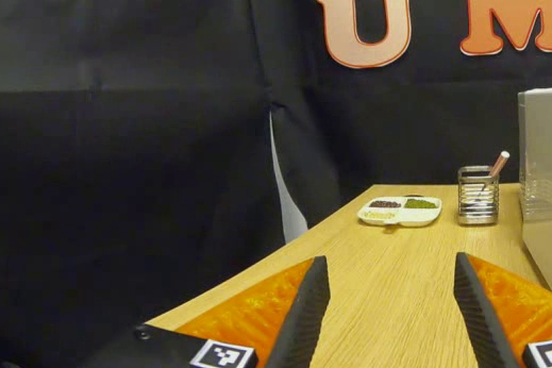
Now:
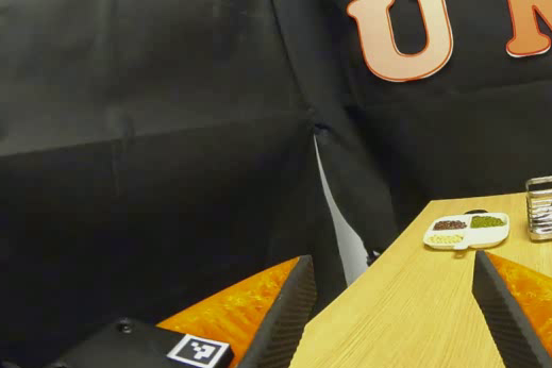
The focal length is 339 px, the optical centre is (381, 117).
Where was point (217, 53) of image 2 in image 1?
[188, 24]
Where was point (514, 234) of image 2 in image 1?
[444, 217]
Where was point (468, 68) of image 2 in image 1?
[421, 61]
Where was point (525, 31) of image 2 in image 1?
[480, 31]
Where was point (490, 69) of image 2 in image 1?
[442, 64]
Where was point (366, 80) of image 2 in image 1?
[325, 63]
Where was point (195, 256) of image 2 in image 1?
[142, 213]
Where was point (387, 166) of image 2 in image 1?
[335, 149]
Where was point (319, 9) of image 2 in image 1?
out of view
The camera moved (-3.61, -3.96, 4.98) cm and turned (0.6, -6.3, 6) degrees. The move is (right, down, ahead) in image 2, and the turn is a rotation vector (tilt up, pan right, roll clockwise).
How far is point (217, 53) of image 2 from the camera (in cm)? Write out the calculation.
In image 1: (188, 24)
Lens distortion: too large to triangulate
Depth by eye: about 80.2 cm
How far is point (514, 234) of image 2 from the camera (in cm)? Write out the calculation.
In image 1: (444, 217)
Lens distortion: too large to triangulate
Depth by eye: about 58.8 cm
